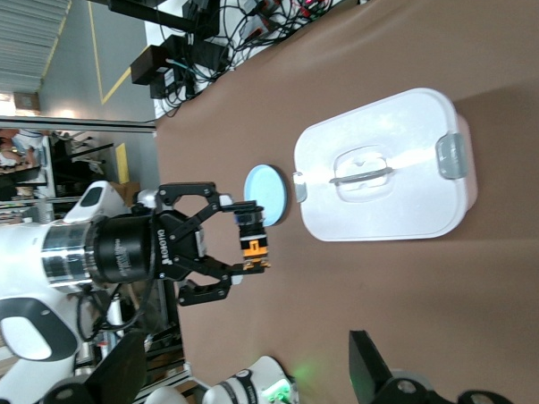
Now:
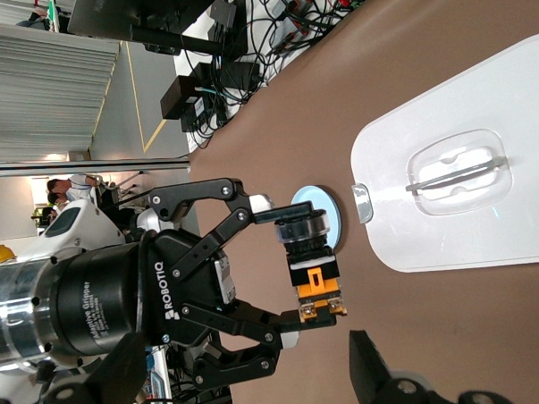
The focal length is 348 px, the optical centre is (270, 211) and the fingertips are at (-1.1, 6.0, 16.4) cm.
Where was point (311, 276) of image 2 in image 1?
[251, 245]
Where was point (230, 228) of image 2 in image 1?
[207, 213]
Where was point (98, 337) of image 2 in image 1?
[124, 271]
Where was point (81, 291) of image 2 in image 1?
[114, 244]
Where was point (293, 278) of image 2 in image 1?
[241, 245]
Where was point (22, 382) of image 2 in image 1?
[63, 298]
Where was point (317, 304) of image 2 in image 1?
[254, 260]
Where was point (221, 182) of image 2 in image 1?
[203, 186]
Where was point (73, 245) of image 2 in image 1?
[100, 213]
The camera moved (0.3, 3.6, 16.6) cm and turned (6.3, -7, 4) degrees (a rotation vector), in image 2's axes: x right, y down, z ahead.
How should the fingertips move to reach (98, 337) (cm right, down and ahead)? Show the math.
In image 1: (124, 271)
Lens distortion: small
With the camera's turn undone = (124, 271) rotated by (-6.3, 7, -4) degrees = (174, 316)
Parallax in x = 174 − 98 = 76 px
Pixels from centre = 174 − 270 = -96 px
Depth = (focal length × move right − pixels from centre × move ahead) / parallax = (348 × 0.3 − (-96) × 16.6) / 76 = (104.4 − (-1593.6)) / 76 = 1698 / 76 = 22.3 cm
Right of the camera = (x − centre x) × depth / focal length = (98 − 270) × 22.3 / 348 = -11.0 cm
Down from the camera = (y − centre y) × depth / focal length = (337 − 211) × 22.3 / 348 = 8.1 cm
From the fingertips = (right, down, depth) − fingertips = (-11.0, 8.1, 22.3) − (-1.1, 6.0, 16.4) = (-9.9, 2.1, 5.9) cm
Between the fingers? no
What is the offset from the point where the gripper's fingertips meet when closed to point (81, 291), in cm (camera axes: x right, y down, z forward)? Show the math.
In image 1: (114, 244)
Lens distortion: small
With the camera's turn undone = (114, 244) rotated by (-6.3, 7, -4) degrees = (164, 290)
Parallax in x = 164 − 81 = 83 px
Pixels from centre = 164 − 270 = -106 px
Depth = (focal length × move right − pixels from centre × move ahead) / parallax = (348 × 0.3 − (-106) × 16.6) / 83 = (104.4 − (-1759.6)) / 83 = 1864 / 83 = 22.5 cm
Right of the camera = (x − centre x) × depth / focal length = (81 − 270) × 22.5 / 348 = -12.2 cm
Down from the camera = (y − centre y) × depth / focal length = (291 − 211) × 22.5 / 348 = 5.2 cm
From the fingertips = (right, down, depth) − fingertips = (-12.2, 5.2, 22.5) − (-1.1, 6.0, 16.4) = (-11.1, -0.8, 6.1) cm
Between the fingers? no
